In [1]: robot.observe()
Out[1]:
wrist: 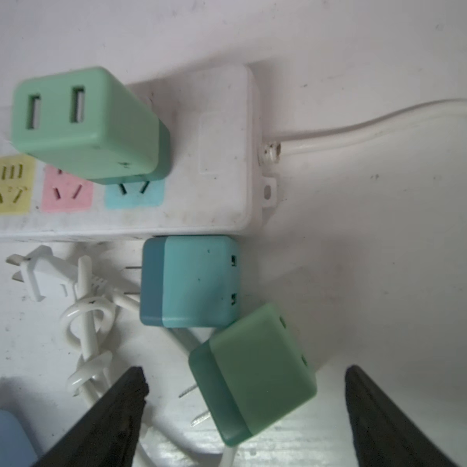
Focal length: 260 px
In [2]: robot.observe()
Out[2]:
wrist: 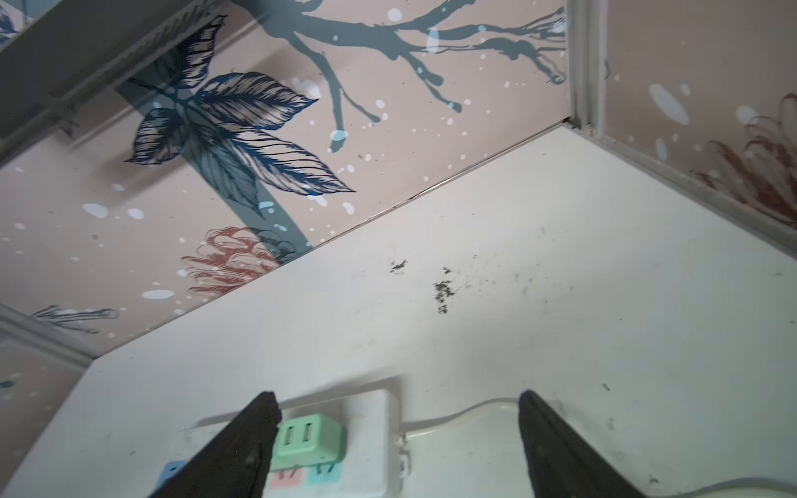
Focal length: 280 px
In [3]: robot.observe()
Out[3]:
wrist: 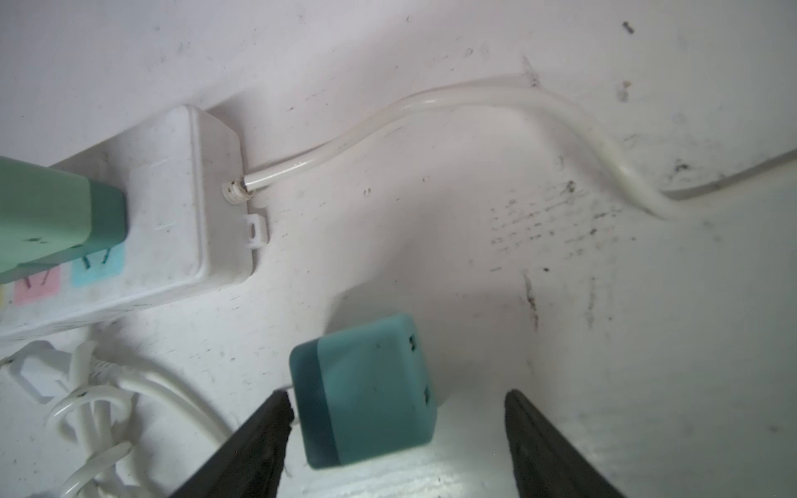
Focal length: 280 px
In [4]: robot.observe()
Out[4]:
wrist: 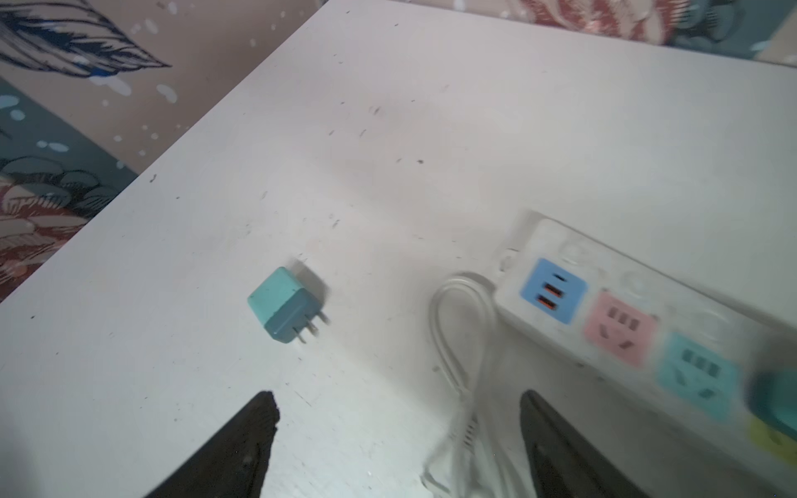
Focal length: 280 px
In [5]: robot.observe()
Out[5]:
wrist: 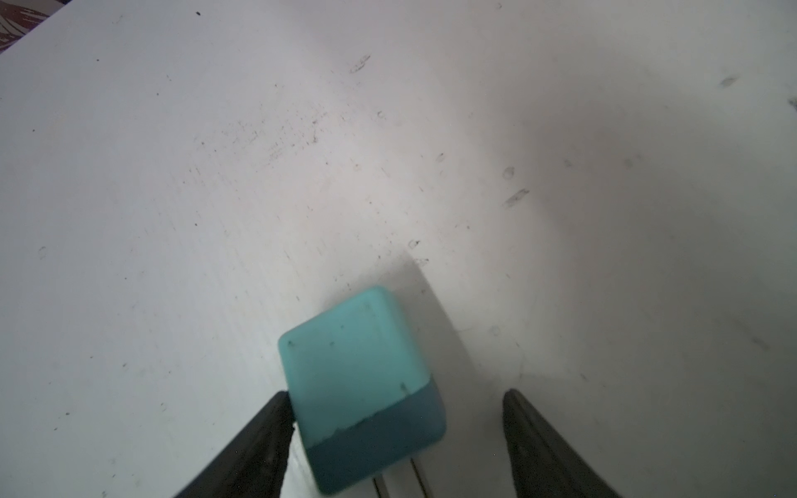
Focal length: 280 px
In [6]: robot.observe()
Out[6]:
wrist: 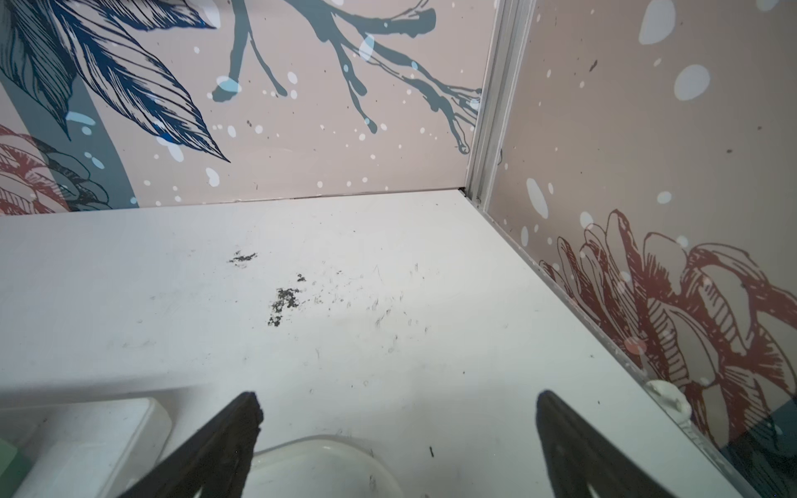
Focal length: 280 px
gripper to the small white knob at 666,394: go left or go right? right
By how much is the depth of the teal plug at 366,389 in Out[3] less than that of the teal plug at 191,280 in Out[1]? 25 mm
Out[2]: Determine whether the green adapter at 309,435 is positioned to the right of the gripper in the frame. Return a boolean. false
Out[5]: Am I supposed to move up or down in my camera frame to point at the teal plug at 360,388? up
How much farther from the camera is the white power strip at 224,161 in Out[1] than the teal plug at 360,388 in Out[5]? 44 mm
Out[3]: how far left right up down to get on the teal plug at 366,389 left by 10 mm / up by 0 mm
